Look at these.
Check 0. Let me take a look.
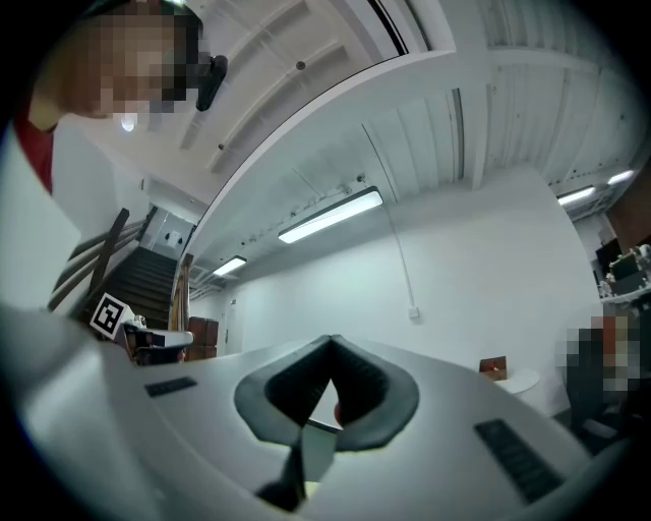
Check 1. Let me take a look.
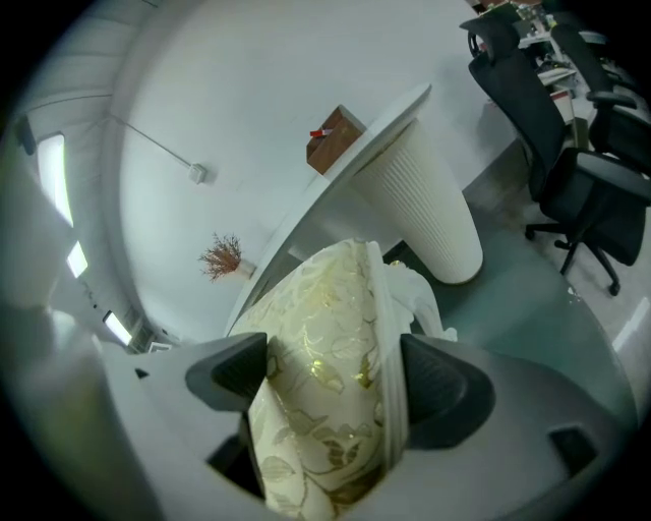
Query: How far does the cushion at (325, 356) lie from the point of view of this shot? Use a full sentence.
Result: From the lens, the cushion at (325, 356) is about 0.2 feet away.
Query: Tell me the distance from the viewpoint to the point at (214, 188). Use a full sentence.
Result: From the viewpoint of this photo, the point at (214, 188) is 2.3 feet away.
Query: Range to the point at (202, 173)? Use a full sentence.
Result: From the viewpoint of this photo, the point at (202, 173) is 2.1 feet away.
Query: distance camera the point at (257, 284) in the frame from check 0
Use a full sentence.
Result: The z-distance from the camera to the point at (257, 284) in the frame from check 0 is 9.1 feet.
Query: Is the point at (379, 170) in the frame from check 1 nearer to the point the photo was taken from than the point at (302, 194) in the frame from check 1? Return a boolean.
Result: True
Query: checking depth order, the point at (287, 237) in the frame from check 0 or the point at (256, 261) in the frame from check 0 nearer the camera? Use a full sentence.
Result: Of the point at (287, 237) in the frame from check 0 and the point at (256, 261) in the frame from check 0, the shallower in depth is the point at (287, 237) in the frame from check 0.
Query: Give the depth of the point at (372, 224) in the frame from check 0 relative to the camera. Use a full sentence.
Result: Relative to the camera, the point at (372, 224) in the frame from check 0 sits at a depth of 6.0 feet.
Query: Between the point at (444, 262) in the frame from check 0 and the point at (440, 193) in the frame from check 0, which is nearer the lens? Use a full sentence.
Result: In the comparison between the point at (440, 193) in the frame from check 0 and the point at (444, 262) in the frame from check 0, the closer to the camera is the point at (444, 262) in the frame from check 0.
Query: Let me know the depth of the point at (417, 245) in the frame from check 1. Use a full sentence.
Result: Along the camera's viewing axis, the point at (417, 245) in the frame from check 1 is 1.8 feet out.
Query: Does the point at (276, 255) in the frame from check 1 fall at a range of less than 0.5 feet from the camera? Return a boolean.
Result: False
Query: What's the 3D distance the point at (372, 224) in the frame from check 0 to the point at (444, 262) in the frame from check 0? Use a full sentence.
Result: The segment joining the point at (372, 224) in the frame from check 0 and the point at (444, 262) in the frame from check 0 has a length of 3.0 feet.
